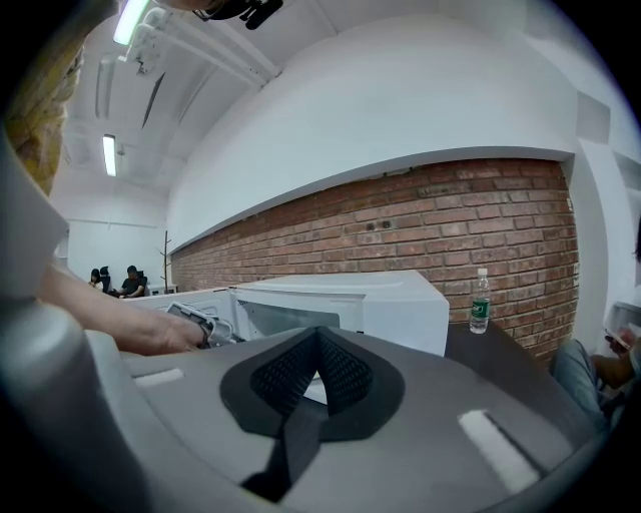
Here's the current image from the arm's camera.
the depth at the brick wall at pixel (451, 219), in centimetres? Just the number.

49.0

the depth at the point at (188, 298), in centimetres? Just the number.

25.6

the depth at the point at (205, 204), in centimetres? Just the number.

126.2

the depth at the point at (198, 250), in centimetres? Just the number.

165.4

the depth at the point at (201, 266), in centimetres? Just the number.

159.4

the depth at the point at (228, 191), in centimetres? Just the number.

102.6

